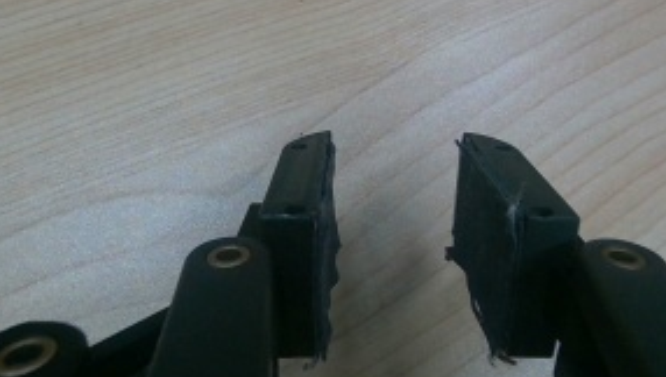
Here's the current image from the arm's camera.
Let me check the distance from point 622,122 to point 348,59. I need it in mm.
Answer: 76 millimeters
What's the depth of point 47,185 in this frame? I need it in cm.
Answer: 12.5 centimeters
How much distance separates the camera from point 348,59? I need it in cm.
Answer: 13.9 centimeters
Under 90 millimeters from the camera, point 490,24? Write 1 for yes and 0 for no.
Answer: 0
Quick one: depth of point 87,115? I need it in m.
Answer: 0.132 meters
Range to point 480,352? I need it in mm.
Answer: 112 millimeters
